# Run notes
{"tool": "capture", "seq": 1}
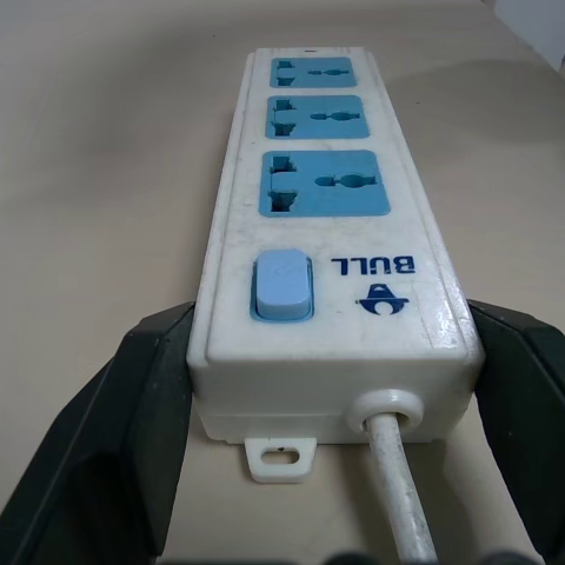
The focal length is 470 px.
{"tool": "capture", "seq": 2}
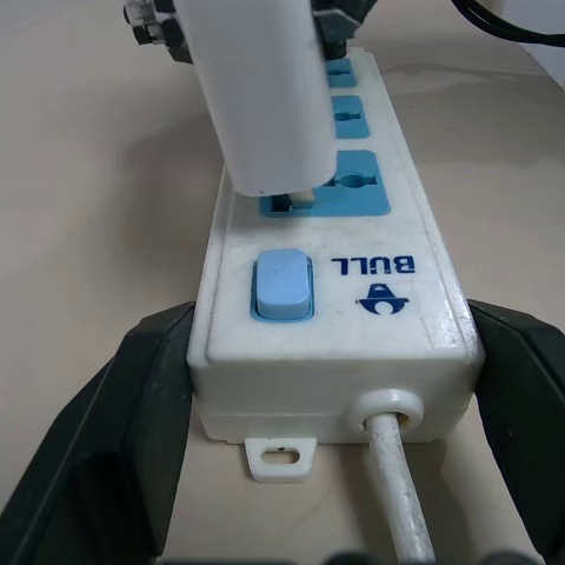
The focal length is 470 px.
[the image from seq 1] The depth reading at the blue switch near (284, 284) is 9.1 cm.
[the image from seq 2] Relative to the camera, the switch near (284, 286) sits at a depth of 9.2 cm.
